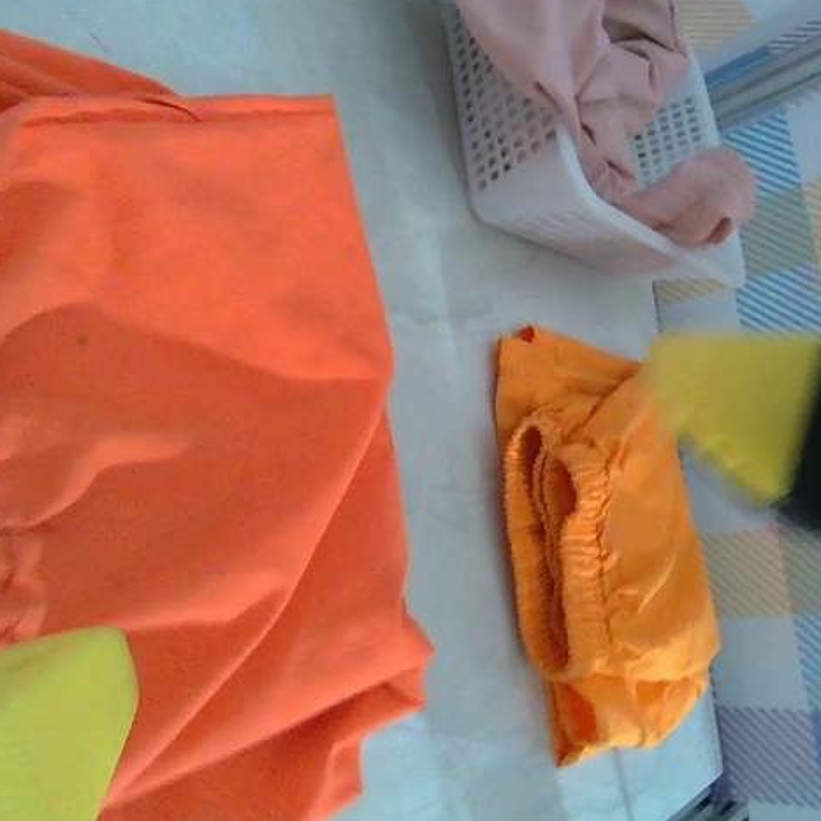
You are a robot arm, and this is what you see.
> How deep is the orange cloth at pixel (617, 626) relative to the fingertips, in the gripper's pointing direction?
around 0.270 m
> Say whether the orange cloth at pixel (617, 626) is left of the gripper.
no
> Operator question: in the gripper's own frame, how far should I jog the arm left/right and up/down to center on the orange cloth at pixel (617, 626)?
right 0.094 m, then down 0.253 m
